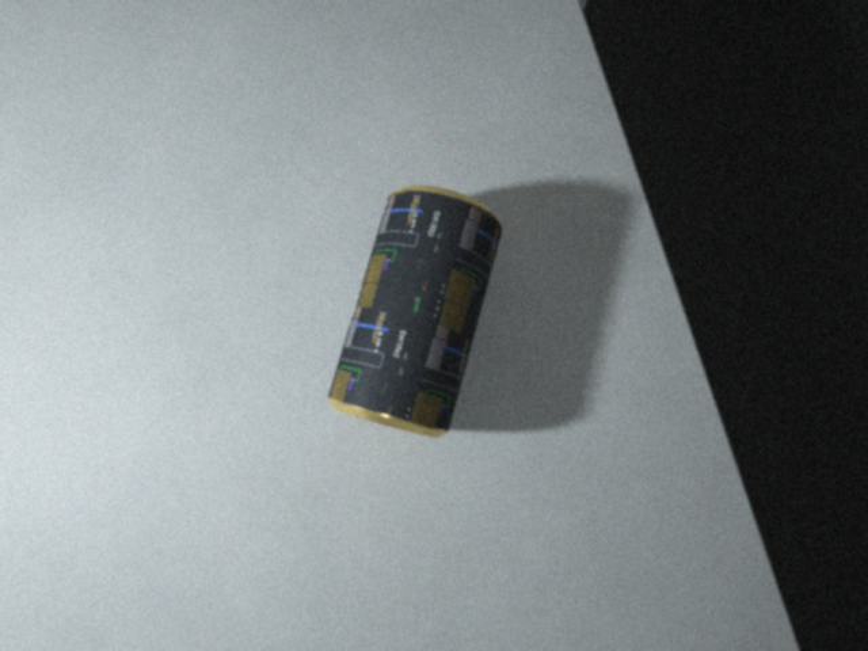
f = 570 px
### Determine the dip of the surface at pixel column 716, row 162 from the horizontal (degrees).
90

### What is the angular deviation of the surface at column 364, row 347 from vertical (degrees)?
56

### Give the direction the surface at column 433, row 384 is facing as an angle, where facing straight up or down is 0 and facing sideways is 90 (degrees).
36

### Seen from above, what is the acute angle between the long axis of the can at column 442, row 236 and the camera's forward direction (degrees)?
16

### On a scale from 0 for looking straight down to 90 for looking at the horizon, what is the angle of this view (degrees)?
9

